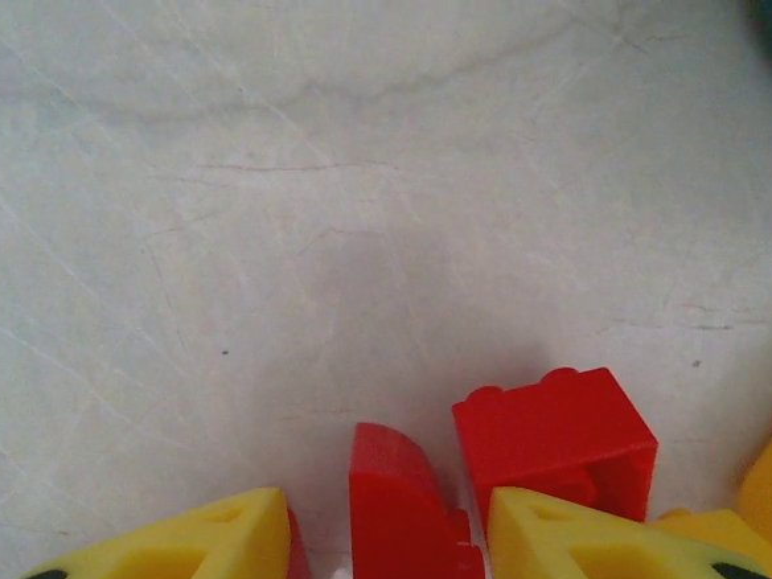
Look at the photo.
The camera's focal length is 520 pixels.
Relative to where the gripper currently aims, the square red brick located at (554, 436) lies 1.2 in to the right and 0.5 in up.
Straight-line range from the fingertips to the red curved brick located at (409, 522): 0.2 in.
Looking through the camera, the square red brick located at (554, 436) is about 3.7 in away.
